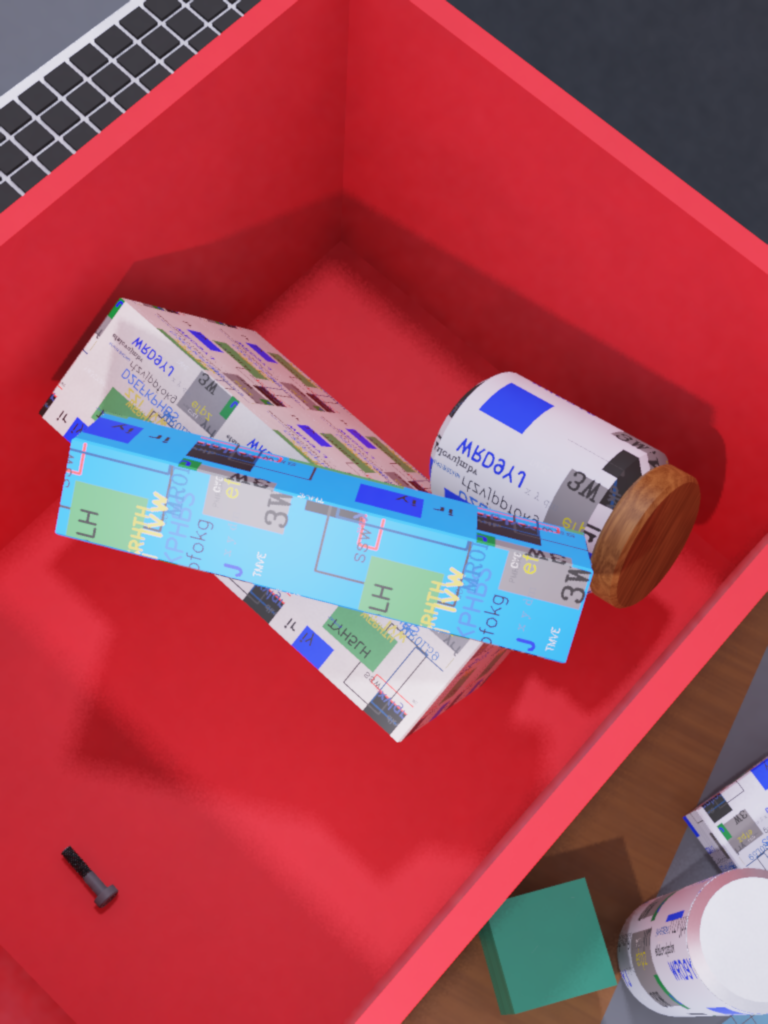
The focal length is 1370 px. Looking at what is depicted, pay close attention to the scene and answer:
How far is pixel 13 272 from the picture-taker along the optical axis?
0.53 meters

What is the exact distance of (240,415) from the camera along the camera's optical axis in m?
0.55

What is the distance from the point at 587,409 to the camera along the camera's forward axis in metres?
0.70

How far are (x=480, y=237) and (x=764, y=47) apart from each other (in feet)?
1.95

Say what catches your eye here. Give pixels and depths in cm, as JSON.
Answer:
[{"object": "box", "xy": [326, 535], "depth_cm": 49.7}, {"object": "jar", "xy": [568, 480], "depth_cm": 58.3}]

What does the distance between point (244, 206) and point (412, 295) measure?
137 mm

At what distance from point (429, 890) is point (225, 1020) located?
10.9 cm

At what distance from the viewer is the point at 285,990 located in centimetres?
62.4

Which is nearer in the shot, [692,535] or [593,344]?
[593,344]

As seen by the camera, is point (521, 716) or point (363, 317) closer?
point (521, 716)

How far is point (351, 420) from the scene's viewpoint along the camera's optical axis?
679 mm

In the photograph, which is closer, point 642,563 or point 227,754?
point 642,563

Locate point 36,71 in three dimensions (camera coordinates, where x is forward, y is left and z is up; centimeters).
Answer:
(78.1, 19.8, 25.1)

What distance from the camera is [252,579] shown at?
0.50 m

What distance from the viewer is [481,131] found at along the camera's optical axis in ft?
1.92

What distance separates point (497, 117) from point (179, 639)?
11.53 inches

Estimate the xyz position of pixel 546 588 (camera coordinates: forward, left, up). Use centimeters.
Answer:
(49.7, -5.9, -2.8)

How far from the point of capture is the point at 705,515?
2.268ft
